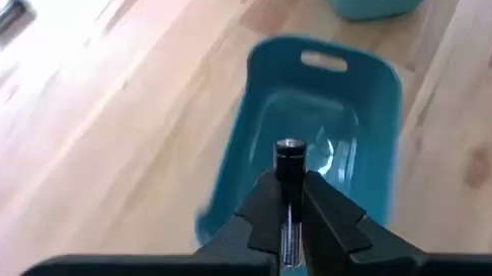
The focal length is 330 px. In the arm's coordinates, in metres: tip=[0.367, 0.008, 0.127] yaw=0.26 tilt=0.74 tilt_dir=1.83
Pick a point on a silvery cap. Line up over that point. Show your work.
Silvery cap: pixel (290, 182)
Going straight down, the gripper lands at: (293, 189)
Gap right in the picture ≈ -0.002 m
Gap up in the picture ≈ -0.001 m
Picture right, in the arm's axes = (cos(yaw), sin(yaw)) = (cos(0.26), sin(0.26)) = (0.966, 0.257)
Picture up, in the arm's axes = (-sin(yaw), cos(yaw)) = (-0.257, 0.966)
Move = gap right * picture right + gap up * picture up = -0.002 * (0.966, 0.257) + (-0.001) * (-0.257, 0.966) = (-0.002, -0.001) m
New position = tip + move = (0.367, 0.008) + (-0.002, -0.001) = (0.365, 0.007) m
Distance to move = sqrt((-0.002)^2 + (-0.001)^2) = 0.002 m
Lined up already (within 0.02 m)? 0.002 < 0.02, so yes
